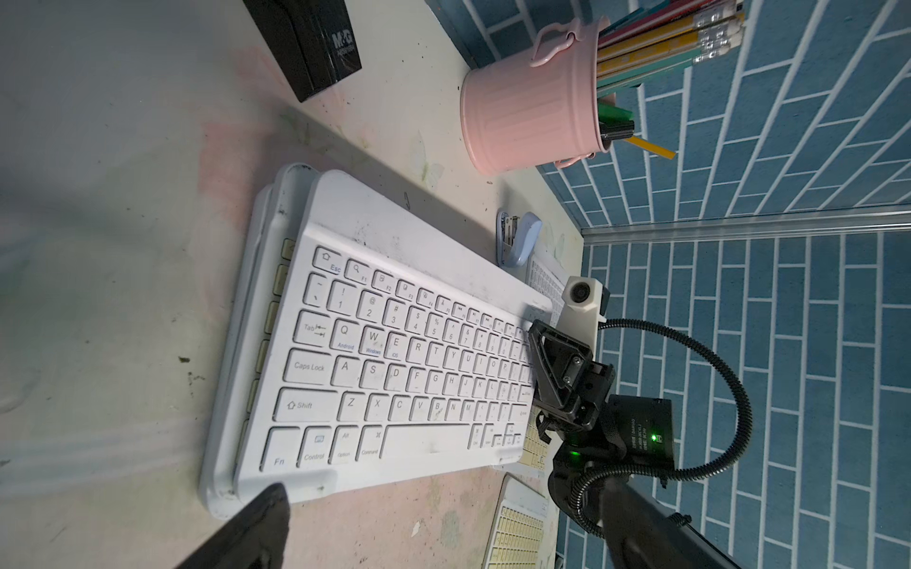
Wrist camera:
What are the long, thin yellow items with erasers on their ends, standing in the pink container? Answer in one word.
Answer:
Pencils
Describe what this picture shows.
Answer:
White keyboards are stacked on a stained pale table, with a black robot arm, a pink bucket of stationery, a small stapler and a black box around them, in front of blue brick-patterned walls.
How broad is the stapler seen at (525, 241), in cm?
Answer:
The span of the stapler seen at (525, 241) from edge to edge is 4.5 centimetres.
